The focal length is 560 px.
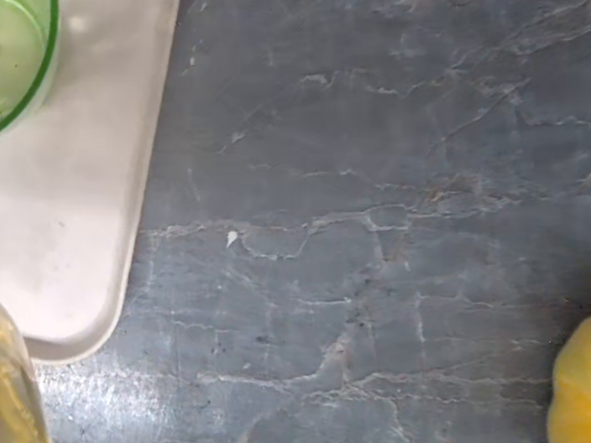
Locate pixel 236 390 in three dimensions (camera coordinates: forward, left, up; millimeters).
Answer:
(296, 30, -80)

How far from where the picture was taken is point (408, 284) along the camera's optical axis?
0.314m

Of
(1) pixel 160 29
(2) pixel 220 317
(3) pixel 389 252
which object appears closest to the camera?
(1) pixel 160 29

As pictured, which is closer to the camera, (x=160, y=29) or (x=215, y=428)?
(x=160, y=29)

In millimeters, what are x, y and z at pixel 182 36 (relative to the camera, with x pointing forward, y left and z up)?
(269, 53, 82)

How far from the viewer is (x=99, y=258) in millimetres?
265

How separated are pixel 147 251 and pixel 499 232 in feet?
0.548

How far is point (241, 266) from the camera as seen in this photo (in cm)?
29.0

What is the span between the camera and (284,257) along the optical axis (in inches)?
11.63

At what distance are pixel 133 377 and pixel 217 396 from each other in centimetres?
4.4

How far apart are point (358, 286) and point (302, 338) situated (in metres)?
0.036

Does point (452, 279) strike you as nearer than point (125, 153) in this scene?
No

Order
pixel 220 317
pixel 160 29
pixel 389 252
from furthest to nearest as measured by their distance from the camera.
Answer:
pixel 389 252 → pixel 220 317 → pixel 160 29

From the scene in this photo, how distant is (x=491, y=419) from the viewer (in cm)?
33.4

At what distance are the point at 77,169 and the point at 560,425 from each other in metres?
0.244

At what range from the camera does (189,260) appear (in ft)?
0.925

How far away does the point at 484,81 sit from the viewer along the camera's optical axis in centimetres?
31.3

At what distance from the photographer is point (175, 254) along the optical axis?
28.0 centimetres

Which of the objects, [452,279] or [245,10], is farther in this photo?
[452,279]

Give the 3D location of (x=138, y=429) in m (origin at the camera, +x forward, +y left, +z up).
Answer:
(0.284, 0.079, -0.101)

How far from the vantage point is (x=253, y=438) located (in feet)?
0.989

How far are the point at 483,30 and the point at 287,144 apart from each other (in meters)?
0.098

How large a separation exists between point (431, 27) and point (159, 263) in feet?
0.529
